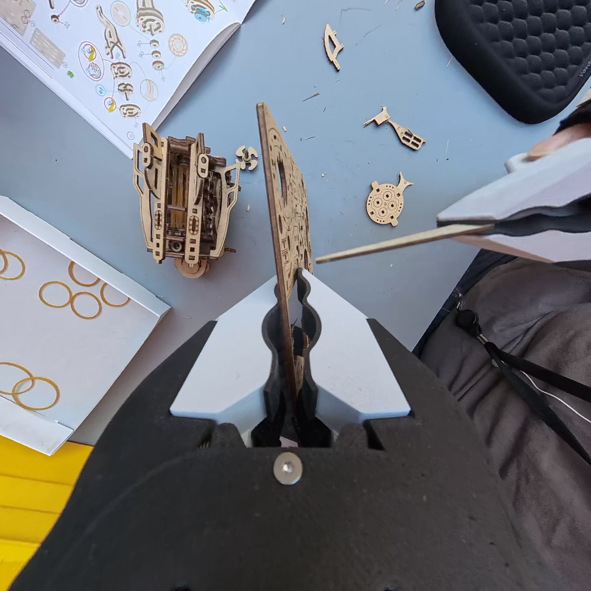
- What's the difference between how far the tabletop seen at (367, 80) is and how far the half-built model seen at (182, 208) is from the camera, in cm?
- Approx. 6.8cm.
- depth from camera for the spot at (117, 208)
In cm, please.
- Approx. 23.7cm.
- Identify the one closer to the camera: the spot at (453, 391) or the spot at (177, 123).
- The spot at (177, 123).
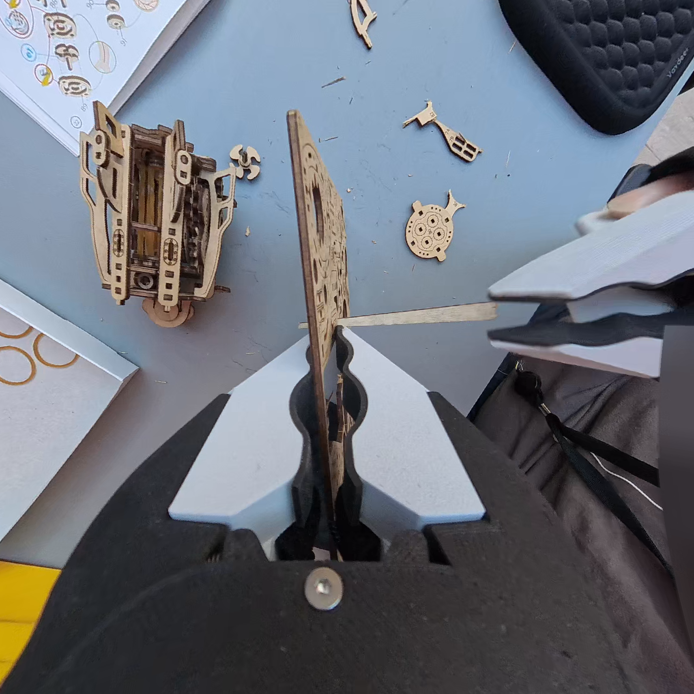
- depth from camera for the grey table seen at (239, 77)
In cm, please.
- Approx. 22.6cm.
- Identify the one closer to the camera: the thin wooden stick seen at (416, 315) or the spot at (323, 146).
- The thin wooden stick seen at (416, 315).
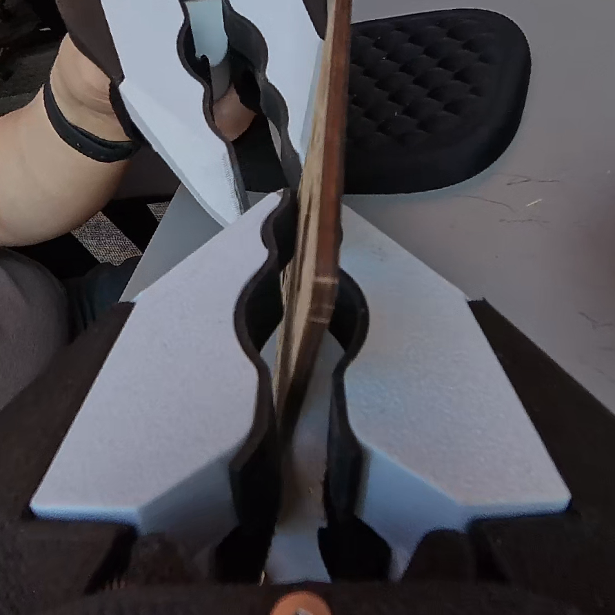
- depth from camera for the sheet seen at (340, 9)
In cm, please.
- Approx. 9.6cm.
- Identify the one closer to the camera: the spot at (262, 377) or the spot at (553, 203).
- The spot at (262, 377).
